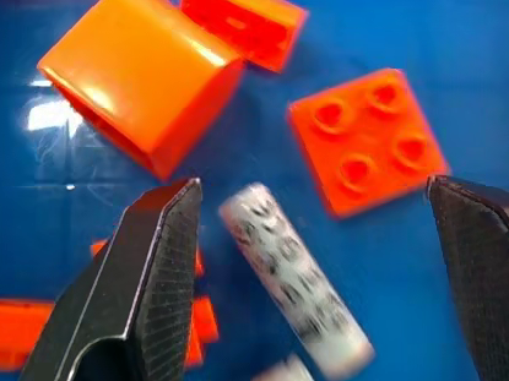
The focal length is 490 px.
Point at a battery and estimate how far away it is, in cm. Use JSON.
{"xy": [332, 338], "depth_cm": 11.4}
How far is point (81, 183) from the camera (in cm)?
12.7
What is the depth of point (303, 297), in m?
0.116
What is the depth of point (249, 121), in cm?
13.4
